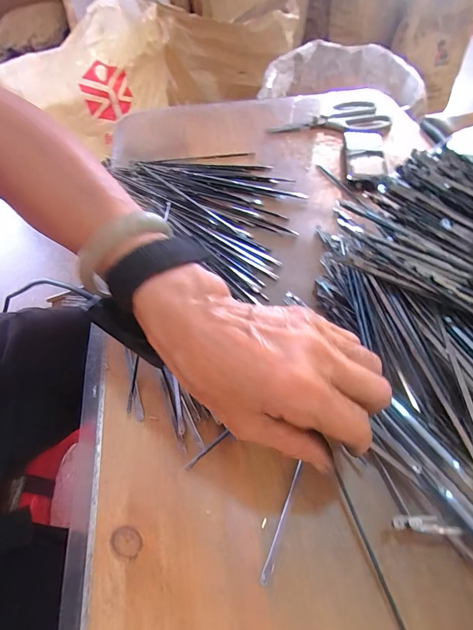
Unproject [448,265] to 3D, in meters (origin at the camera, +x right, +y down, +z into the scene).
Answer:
(0.167, -0.039, 0.255)

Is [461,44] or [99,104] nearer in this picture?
[99,104]

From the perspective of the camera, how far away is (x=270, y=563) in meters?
0.194

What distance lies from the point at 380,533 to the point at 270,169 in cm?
42.6

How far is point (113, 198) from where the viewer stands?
0.211m

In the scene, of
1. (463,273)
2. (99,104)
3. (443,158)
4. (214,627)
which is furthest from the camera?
(99,104)

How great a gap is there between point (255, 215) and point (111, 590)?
0.366 metres

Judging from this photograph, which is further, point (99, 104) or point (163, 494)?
point (99, 104)

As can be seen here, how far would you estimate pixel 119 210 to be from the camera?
0.211 m

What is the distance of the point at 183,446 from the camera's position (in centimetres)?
23.5

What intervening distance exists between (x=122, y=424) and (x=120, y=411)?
11 mm

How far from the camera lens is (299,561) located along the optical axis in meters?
0.195

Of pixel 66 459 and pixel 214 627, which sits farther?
pixel 66 459

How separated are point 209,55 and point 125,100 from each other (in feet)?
0.828

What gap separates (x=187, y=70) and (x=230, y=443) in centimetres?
91.0

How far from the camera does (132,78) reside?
0.754 meters

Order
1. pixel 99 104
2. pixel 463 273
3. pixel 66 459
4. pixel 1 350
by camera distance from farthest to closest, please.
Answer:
pixel 66 459
pixel 99 104
pixel 1 350
pixel 463 273

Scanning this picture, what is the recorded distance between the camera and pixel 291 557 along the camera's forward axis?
0.195 meters

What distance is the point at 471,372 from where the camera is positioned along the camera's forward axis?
23.6 centimetres

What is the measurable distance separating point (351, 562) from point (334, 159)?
0.512 meters

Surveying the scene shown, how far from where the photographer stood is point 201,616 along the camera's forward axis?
0.180m

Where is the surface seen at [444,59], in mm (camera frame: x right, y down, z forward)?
(928, -1141, 1480)

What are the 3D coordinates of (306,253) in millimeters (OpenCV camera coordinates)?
(78, -69, 360)
